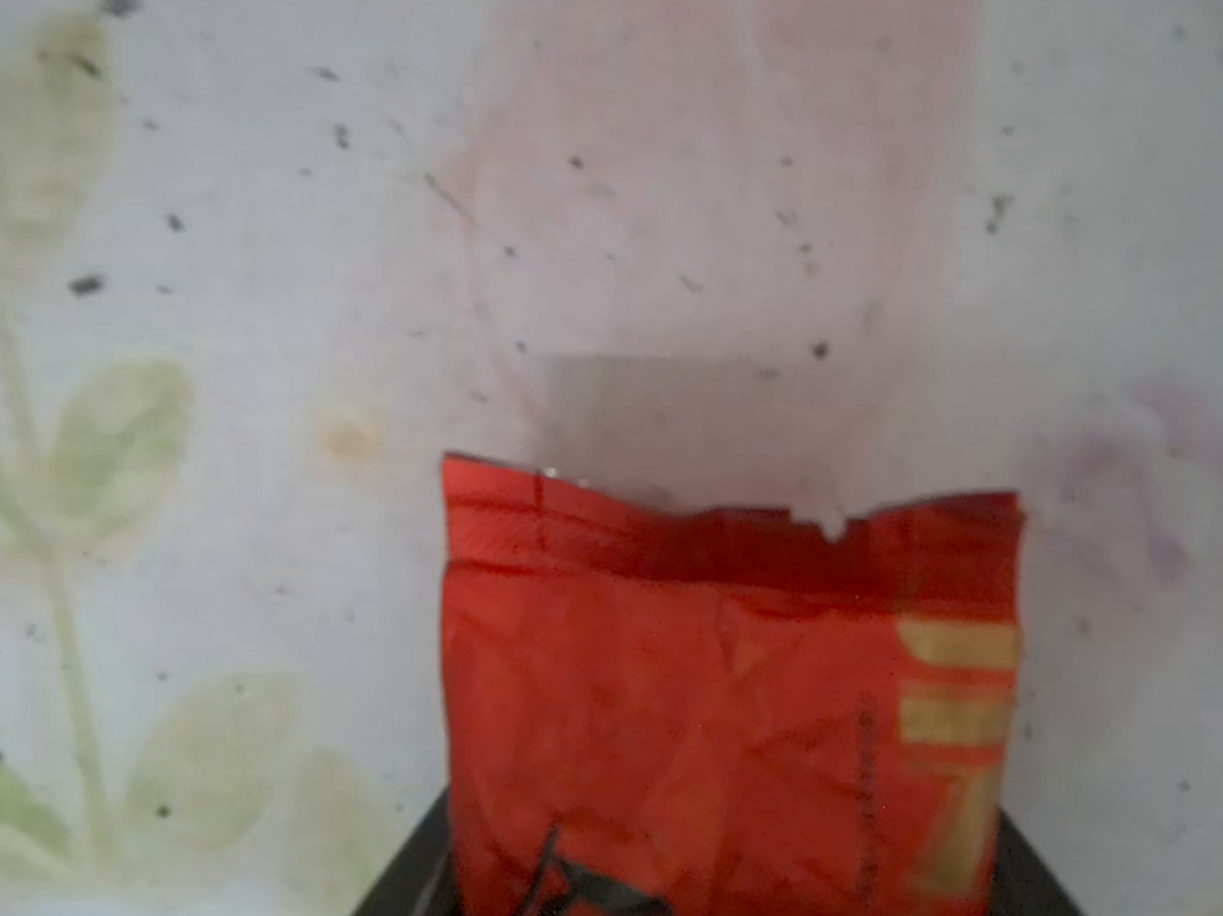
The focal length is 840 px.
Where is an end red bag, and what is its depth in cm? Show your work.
Position in the image: (726, 689)
Edges: (450, 780), (999, 784)
Apparent span = sqrt((999 - 450)^2 + (784 - 780)^2) = 549 px
True span ≈ 4.7 cm
Depth = focal length * true span / apparent span = 840 * 4.7 / 549 = 7.2 cm
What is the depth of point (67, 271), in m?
0.09
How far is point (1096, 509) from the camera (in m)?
0.09
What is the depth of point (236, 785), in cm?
10.3
